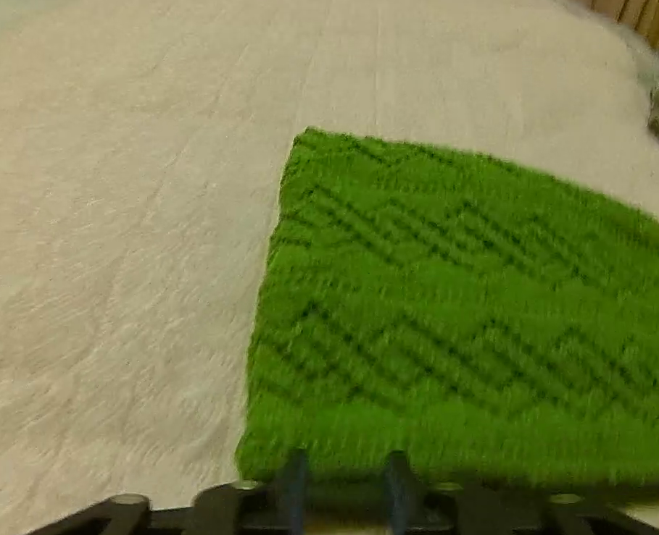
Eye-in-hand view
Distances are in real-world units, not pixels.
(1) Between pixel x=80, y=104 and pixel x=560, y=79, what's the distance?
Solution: ~58.1 centimetres
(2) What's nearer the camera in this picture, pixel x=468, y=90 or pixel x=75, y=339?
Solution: pixel x=75, y=339
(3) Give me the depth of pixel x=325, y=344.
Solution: ~20.4 centimetres
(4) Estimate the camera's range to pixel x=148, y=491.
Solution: ~19.1 centimetres
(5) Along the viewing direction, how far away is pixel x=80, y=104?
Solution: ~41.9 centimetres
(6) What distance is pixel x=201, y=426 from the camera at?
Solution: ~21.8 centimetres
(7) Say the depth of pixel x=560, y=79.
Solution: ~65.9 centimetres
